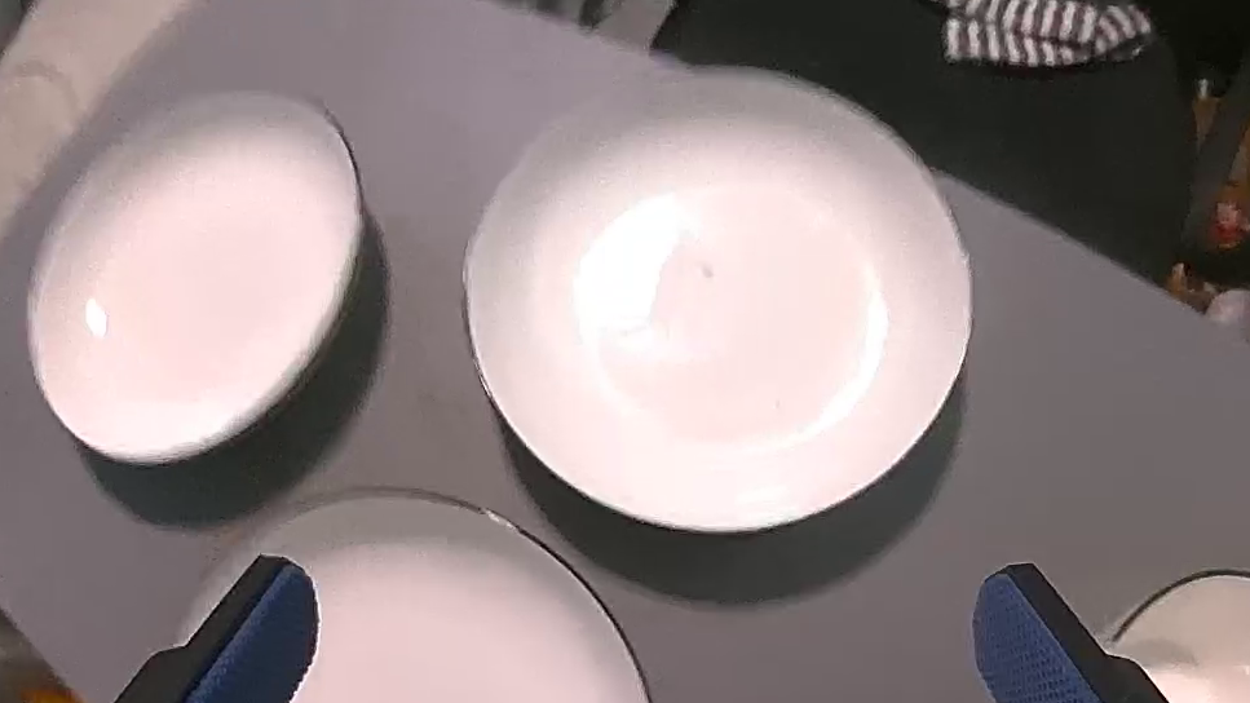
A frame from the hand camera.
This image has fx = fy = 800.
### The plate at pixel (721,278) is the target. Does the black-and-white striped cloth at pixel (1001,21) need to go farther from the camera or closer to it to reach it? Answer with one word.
Closer

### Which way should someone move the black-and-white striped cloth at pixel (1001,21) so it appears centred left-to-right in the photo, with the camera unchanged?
Left

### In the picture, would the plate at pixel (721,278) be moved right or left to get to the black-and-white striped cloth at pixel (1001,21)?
Right

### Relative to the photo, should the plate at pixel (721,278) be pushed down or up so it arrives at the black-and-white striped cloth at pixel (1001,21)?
Up

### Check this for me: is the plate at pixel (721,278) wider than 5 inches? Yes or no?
Yes

